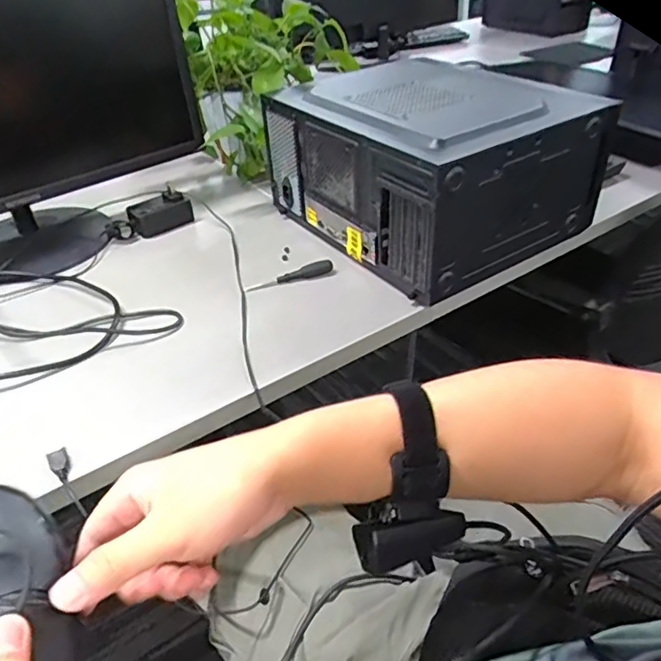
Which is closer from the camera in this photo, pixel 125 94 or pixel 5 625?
pixel 5 625

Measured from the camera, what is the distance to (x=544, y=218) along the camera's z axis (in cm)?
70.9

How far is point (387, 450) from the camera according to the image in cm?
33.6

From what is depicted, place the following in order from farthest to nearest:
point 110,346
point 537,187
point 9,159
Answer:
point 9,159 > point 537,187 > point 110,346

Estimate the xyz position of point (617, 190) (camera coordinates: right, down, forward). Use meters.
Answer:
(0.426, -0.208, 0.841)

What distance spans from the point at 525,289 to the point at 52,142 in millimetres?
781

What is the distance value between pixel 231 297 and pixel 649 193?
66.4 centimetres

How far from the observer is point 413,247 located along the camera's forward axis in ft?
2.040

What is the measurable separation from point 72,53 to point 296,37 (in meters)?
0.336

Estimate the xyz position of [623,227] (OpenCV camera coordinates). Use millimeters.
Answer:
(416, -147, 804)

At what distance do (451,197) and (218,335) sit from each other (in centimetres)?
28.8

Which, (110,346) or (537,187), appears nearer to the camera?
(110,346)

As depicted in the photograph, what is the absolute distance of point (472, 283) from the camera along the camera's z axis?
67.4cm

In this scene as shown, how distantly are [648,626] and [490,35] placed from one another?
166.2 centimetres

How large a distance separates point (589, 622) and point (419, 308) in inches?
13.52

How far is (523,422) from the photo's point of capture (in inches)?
13.49

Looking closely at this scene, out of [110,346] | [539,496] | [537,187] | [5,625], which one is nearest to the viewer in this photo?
[5,625]

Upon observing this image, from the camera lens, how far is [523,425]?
343 mm

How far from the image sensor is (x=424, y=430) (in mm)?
341

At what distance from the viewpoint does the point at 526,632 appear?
1.337ft

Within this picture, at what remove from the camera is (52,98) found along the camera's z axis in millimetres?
853

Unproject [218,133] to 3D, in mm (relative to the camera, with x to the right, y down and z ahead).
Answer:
(-180, -318, 912)
